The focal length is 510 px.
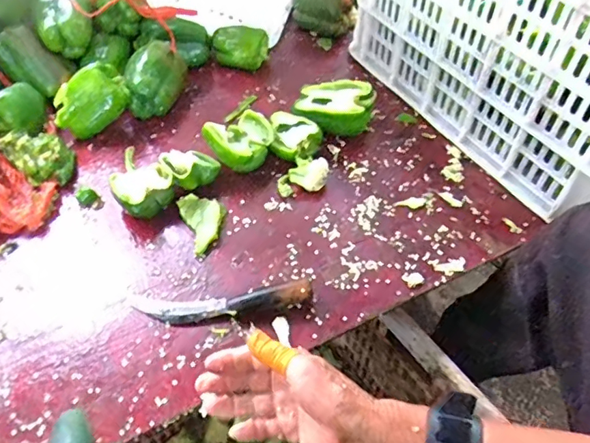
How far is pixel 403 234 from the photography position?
0.633m

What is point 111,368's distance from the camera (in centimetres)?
51.3

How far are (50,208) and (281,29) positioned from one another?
1.775 ft

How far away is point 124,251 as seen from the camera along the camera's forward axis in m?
0.605

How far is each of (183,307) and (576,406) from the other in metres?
0.400

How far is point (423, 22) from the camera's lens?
71.1 cm

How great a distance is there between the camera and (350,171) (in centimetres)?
70.6

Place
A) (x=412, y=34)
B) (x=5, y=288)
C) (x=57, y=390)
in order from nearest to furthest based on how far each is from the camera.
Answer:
1. (x=57, y=390)
2. (x=5, y=288)
3. (x=412, y=34)

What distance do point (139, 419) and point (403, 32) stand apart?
626mm

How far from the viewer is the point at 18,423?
1.567ft

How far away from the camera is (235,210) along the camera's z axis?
651mm

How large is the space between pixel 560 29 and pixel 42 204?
0.639m

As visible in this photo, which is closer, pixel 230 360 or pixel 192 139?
pixel 230 360

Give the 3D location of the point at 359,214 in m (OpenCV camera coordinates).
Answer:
(0.082, -0.009, 0.649)

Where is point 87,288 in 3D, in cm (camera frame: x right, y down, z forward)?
(-23.7, 7.6, 57.2)

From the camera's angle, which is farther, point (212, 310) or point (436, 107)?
point (436, 107)

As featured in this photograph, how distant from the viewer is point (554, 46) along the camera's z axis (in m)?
0.563

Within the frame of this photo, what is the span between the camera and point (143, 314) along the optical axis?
1.805 ft

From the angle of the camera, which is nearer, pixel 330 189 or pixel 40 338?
pixel 40 338

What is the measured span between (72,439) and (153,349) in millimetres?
234

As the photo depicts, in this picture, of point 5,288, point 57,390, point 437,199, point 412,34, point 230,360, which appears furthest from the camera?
point 412,34

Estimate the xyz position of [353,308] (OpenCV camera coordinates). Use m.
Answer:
(0.065, 0.097, 0.562)

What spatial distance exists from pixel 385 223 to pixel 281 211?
13.4 centimetres
